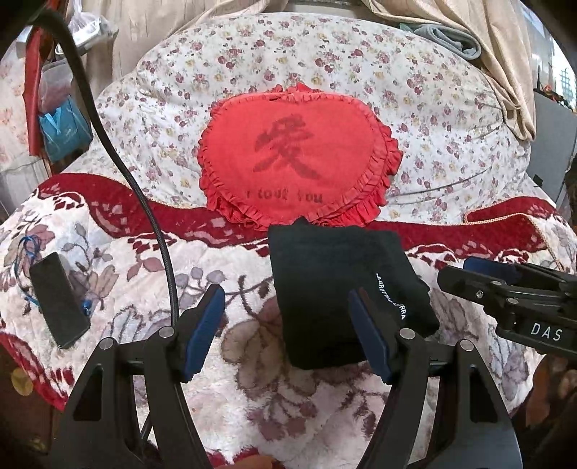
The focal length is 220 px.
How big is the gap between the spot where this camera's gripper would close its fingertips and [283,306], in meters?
0.09

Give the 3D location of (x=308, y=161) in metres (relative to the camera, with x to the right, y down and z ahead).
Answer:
(0.040, -0.134, 0.378)

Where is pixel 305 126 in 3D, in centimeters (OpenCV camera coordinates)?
(3.7, -20.4, 37.7)

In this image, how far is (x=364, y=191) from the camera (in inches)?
16.09

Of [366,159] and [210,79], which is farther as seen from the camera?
[210,79]

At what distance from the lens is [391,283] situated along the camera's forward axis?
0.24 m

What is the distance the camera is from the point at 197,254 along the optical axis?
317 millimetres

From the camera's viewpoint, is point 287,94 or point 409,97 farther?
point 409,97

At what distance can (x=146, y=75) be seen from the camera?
1.446 ft

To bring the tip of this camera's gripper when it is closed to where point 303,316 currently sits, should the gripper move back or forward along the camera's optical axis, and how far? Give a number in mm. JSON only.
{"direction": "forward", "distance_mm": 72}

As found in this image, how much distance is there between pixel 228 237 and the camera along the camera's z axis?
368 mm

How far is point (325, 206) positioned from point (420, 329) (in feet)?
0.86

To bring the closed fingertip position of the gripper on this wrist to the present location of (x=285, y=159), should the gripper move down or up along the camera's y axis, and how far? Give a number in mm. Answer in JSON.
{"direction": "up", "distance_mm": 171}

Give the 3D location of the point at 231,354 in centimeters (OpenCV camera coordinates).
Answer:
(-5.8, 12.6, 21.0)

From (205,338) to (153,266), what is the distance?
11.33 inches

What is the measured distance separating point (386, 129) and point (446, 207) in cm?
27.9

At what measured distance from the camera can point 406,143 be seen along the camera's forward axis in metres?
0.48

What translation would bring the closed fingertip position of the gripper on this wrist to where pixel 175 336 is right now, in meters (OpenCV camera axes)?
(-0.042, 0.004, -0.058)

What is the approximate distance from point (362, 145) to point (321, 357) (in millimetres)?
370

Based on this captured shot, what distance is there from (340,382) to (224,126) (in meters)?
0.46

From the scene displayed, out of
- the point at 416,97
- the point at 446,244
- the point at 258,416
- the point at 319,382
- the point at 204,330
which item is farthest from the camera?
the point at 416,97

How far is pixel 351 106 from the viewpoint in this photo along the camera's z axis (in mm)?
384

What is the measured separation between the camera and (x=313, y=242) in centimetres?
28.6

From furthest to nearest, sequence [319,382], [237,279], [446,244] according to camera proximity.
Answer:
[446,244]
[237,279]
[319,382]

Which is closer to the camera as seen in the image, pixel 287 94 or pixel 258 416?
pixel 258 416

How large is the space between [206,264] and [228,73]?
489 mm

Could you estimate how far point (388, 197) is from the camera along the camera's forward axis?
49.4cm
